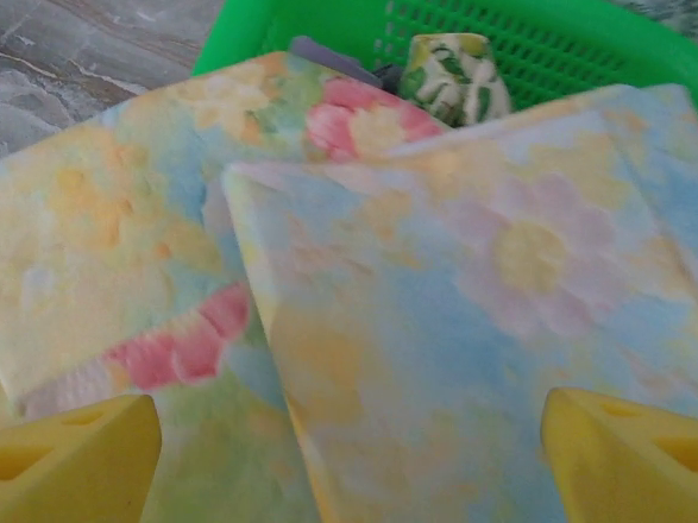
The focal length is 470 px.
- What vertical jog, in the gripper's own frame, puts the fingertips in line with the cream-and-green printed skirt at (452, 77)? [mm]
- 49 mm up
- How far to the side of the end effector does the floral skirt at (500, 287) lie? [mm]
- 41 mm to the right
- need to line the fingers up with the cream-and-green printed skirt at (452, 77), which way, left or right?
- right
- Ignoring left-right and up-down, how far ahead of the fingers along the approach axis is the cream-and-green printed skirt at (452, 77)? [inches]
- approx. 5.8 in
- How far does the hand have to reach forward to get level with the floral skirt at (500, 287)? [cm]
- approx. 4.1 cm
